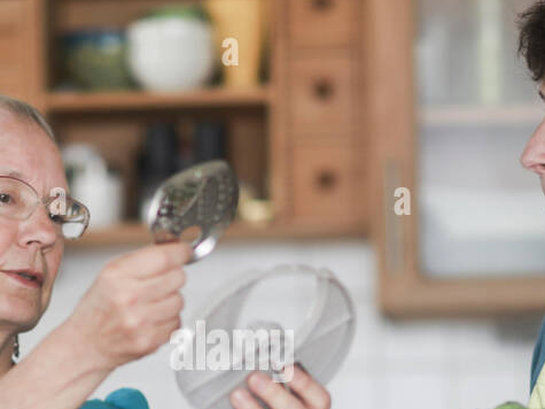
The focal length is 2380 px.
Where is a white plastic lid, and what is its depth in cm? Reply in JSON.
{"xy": [263, 337], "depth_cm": 224.8}
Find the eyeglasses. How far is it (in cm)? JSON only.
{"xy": [23, 202], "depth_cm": 247.6}
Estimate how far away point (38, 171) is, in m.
2.489
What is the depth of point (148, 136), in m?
4.242
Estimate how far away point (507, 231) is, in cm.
410.4
